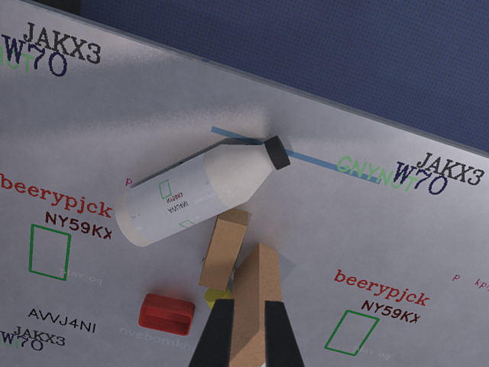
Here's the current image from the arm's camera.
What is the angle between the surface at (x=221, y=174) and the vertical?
64°
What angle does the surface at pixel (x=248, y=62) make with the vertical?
90°
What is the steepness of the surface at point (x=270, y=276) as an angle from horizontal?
90°
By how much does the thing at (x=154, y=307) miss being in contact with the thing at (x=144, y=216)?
10 cm
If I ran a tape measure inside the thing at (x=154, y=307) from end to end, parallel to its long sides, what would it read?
6 cm
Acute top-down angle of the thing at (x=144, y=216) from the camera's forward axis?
58°
